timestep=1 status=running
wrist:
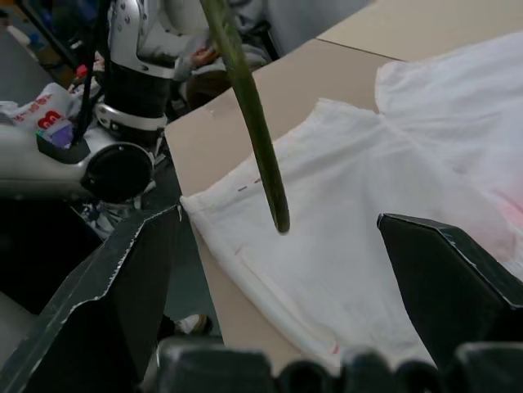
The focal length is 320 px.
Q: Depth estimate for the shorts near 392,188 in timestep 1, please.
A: 29.1 cm
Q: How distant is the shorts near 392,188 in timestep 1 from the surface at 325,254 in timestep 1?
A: 8.5 cm
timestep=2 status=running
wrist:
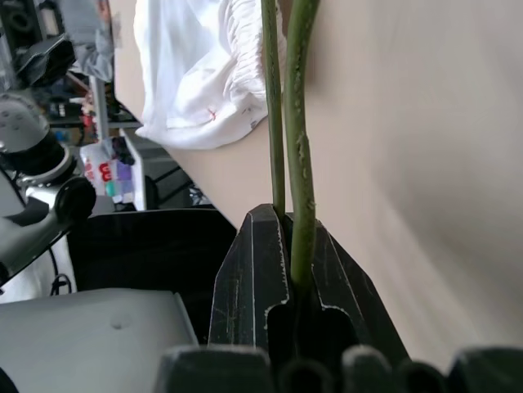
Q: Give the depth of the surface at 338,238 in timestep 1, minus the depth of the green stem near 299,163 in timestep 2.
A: 23.1 cm
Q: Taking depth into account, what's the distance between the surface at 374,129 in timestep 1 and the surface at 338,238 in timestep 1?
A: 13.6 cm
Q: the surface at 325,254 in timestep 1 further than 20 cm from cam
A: yes
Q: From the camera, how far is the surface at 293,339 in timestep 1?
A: 25.1 cm
